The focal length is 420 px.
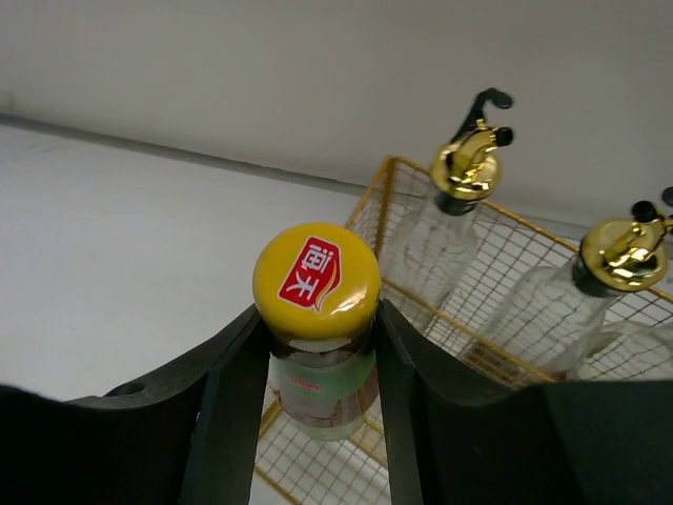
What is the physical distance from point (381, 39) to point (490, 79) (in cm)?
11.8

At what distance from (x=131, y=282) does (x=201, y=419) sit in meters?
0.494

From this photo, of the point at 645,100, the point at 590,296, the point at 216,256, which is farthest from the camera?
the point at 216,256

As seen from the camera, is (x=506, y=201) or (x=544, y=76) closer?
(x=544, y=76)

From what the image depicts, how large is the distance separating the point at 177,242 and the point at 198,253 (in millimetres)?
34

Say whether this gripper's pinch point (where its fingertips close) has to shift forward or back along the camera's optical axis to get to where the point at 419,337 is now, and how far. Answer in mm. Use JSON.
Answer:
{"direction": "back", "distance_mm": 44}

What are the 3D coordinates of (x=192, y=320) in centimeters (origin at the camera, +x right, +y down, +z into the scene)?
(-16.9, 7.5, 48.1)

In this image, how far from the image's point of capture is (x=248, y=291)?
19.70 inches

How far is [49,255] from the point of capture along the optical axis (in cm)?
52.4

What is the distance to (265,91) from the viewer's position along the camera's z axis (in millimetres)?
501

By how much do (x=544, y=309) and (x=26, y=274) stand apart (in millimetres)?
573

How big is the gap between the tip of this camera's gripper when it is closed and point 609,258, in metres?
0.126

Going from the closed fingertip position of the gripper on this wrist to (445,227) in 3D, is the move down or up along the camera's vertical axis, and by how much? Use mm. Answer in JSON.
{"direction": "up", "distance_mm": 35}

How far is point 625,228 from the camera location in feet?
0.559

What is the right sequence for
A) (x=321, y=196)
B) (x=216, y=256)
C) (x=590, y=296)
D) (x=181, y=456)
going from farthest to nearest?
(x=321, y=196)
(x=216, y=256)
(x=590, y=296)
(x=181, y=456)

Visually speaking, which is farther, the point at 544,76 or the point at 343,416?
the point at 544,76

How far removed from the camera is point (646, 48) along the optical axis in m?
0.363

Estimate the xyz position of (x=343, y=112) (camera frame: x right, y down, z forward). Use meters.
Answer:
(0.006, -0.173, 0.500)

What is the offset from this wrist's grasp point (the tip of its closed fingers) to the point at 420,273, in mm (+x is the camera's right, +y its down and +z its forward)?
(58, -8, 121)

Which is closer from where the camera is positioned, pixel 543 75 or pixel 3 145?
pixel 543 75

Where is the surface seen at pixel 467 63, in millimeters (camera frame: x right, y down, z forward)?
(128, -191, 412)

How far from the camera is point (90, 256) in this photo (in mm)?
523

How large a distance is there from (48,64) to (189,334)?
41.7 cm

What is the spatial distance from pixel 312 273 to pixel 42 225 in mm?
581

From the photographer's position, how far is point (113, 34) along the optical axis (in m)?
0.485

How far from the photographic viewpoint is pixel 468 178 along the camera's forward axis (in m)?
0.201

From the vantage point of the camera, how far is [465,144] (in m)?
0.192
